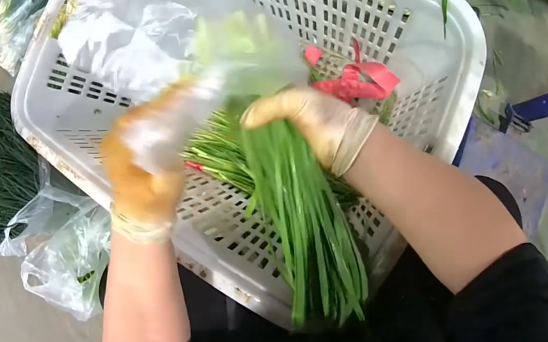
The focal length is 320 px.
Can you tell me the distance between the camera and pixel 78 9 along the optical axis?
24.0cm

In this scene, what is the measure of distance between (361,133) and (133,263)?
230 millimetres

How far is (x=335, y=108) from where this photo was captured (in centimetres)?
27.3

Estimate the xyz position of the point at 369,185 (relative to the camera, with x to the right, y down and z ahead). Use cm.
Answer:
(8.7, 1.3, 27.8)

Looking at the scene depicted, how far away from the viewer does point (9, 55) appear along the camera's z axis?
783 mm

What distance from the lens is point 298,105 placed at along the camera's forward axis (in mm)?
269

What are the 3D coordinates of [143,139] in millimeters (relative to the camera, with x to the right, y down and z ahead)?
(-76, -19, 175)

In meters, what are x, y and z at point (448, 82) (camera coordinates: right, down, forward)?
(0.241, -0.115, 0.368)

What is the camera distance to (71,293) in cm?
61.1

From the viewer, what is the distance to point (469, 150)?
1.817 feet

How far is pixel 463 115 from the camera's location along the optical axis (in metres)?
0.316

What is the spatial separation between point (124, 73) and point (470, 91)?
383mm

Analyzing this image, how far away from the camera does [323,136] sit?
273 mm

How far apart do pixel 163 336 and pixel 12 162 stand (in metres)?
0.434

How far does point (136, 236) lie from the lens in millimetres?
243
